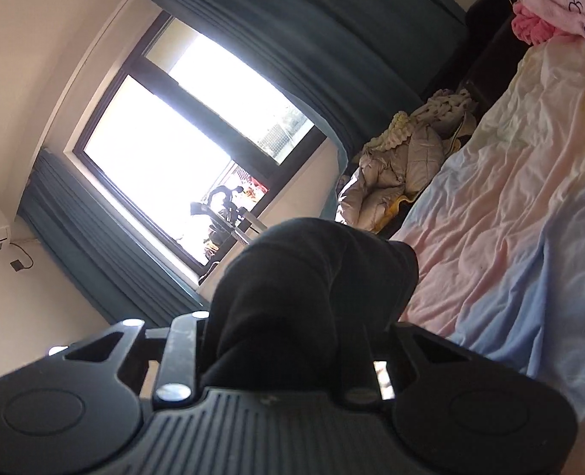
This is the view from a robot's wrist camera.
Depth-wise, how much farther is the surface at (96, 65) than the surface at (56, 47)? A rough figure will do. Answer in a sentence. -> The surface at (96, 65) sits deeper in the scene than the surface at (56, 47), by 29 centimeters.
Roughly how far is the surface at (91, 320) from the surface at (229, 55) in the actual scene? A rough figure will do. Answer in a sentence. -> The Euclidean distance from the surface at (91, 320) to the surface at (229, 55) measures 203 centimeters.
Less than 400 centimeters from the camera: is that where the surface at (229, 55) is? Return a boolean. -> True
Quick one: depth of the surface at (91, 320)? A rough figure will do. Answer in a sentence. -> The z-distance from the camera to the surface at (91, 320) is 189 centimeters.
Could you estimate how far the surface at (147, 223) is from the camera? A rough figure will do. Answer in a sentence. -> In this image, the depth of the surface at (147, 223) is roughly 202 centimeters.
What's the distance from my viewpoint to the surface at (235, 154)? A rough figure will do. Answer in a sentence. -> In this image, the depth of the surface at (235, 154) is roughly 186 centimeters.
